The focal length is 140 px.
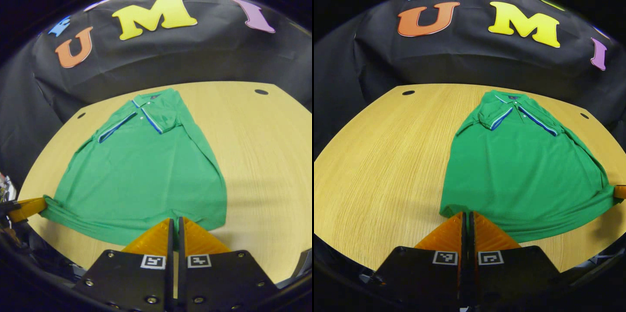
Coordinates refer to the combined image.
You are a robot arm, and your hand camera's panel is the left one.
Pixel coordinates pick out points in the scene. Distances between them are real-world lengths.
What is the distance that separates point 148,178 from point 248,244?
8.07 inches

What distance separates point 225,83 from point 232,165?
18.79 inches

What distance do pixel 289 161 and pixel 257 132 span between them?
0.343ft

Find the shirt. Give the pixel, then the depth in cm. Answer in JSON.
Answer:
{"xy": [143, 173], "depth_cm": 25.8}

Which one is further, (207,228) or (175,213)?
(175,213)

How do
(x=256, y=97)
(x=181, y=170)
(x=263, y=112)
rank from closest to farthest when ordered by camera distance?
(x=181, y=170) < (x=263, y=112) < (x=256, y=97)

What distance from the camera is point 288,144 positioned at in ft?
0.616

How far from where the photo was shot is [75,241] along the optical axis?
0.624 feet

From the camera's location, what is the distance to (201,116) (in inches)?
13.04

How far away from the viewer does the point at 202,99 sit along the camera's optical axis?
1.297 feet

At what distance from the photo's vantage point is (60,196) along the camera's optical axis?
27.6 centimetres

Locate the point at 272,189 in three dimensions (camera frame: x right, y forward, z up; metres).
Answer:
(0.179, 0.153, -0.059)

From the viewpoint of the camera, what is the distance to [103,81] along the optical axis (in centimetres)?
61.6

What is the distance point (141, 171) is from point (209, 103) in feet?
0.996

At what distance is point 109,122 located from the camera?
43.7 cm

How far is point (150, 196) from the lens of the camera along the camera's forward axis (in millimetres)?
220

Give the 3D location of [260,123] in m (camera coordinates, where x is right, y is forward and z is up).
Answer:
(0.240, 0.252, 0.090)

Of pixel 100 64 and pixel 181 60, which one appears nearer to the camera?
pixel 181 60
